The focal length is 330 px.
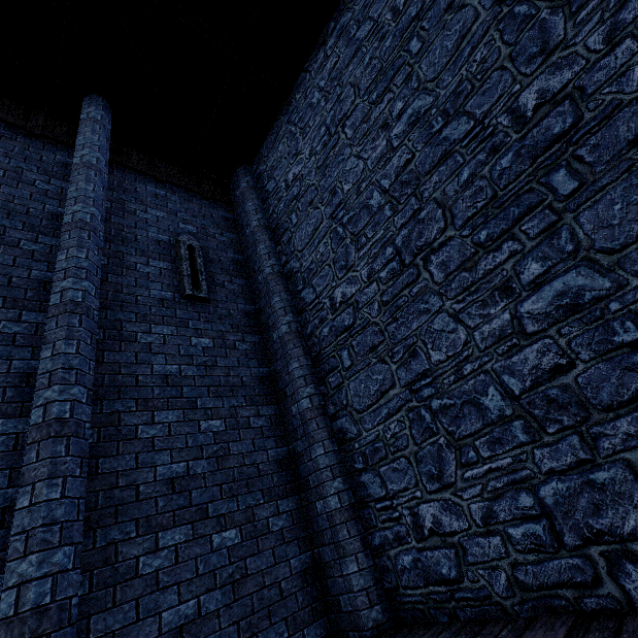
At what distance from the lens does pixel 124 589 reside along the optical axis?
3505mm

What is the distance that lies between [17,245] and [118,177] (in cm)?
281

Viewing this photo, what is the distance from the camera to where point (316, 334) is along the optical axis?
5.99 metres

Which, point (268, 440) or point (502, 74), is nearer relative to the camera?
point (502, 74)

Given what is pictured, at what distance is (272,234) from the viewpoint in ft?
25.2

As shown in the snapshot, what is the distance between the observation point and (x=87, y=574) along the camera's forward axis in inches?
134

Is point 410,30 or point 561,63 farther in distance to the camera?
point 410,30

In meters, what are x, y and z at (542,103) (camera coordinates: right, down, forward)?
(2.42, -2.33, 3.53)

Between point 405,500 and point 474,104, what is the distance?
5.10m

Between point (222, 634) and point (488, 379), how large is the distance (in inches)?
162

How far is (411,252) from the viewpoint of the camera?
4.61 meters

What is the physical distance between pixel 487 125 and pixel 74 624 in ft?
21.2

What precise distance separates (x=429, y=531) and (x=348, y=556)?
122 centimetres

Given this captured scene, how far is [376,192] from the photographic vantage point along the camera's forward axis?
5277mm

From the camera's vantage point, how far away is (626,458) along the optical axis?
2710 mm

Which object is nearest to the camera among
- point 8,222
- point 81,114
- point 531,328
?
point 531,328

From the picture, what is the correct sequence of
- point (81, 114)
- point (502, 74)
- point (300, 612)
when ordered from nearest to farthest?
point (502, 74)
point (300, 612)
point (81, 114)

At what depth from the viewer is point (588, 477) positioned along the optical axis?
2879mm

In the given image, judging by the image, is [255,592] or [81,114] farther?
[81,114]

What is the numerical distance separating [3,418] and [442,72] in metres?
7.02

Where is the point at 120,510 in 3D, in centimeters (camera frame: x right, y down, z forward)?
(-230, 222, 385)

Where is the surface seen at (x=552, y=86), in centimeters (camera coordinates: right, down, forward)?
(249, -248, 347)

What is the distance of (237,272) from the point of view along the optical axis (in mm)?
7472
